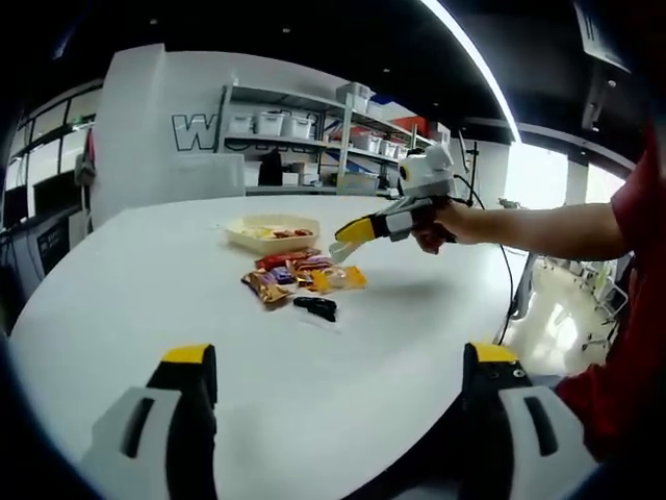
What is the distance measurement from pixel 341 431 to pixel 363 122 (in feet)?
11.463

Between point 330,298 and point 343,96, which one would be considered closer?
point 330,298

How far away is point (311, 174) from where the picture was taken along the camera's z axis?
8.499 feet

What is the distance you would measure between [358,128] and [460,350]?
3.530 m

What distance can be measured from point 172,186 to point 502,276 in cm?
134.2

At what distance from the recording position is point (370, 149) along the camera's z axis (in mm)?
2777

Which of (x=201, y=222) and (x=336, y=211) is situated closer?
(x=201, y=222)

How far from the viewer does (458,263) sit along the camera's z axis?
0.443m

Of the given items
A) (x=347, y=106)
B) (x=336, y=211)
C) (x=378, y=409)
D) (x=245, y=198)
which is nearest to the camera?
(x=378, y=409)

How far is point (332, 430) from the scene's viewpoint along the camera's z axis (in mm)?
109

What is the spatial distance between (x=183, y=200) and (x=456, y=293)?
1175mm

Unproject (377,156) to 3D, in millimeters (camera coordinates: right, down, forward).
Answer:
(576, -1331, 2888)

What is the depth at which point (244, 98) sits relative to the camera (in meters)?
1.891

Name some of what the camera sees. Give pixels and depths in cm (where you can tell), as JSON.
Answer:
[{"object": "yellow packet", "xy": [354, 277], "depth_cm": 31.4}, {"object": "tray", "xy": [260, 235]}, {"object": "white table", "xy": [156, 281], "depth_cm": 23.8}]

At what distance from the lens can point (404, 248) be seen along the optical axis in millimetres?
498

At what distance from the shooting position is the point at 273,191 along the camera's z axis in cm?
216.8

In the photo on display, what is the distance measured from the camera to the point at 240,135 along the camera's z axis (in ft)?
5.706

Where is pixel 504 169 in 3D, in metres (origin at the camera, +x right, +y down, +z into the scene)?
(4.123, -1.998, 3.956)
